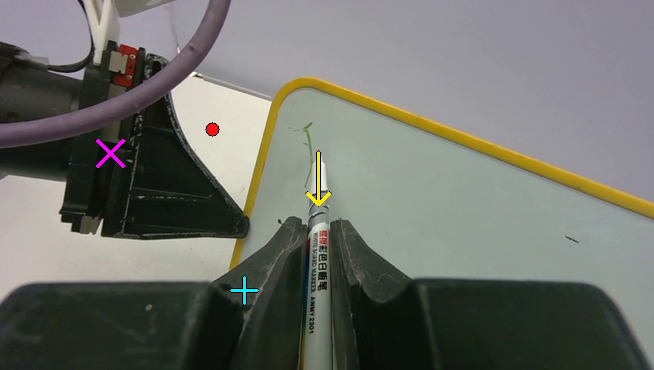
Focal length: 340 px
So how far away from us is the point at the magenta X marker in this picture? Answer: Around 17.2 cm.
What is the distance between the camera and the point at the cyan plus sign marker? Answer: Around 7.1 cm.
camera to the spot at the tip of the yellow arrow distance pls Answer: Around 15.3 cm.
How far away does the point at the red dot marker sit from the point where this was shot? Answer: Around 58.1 cm.
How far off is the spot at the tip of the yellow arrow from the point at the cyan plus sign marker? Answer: Around 8.5 cm.
